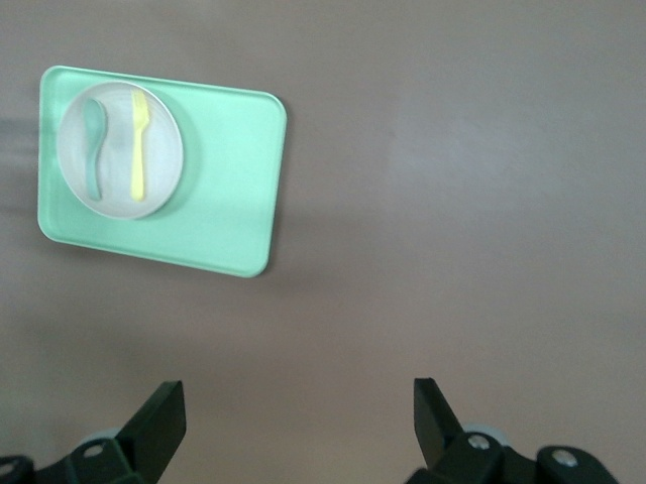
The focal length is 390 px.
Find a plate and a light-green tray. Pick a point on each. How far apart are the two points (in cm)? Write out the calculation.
Plate: pixel (163, 138), depth ≈ 57.4 cm
Light-green tray: pixel (214, 226), depth ≈ 58.3 cm
Offset across the image ≈ 14.9 cm
Depth offset = 58.3 − 57.4 = 0.9 cm
Straight-line distance = √(offset across the image² + depth offset²) = √(14.9² + 0.9²) = 14.9 cm
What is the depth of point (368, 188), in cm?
54.7
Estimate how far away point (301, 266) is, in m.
0.58
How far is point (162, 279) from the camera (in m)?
0.61
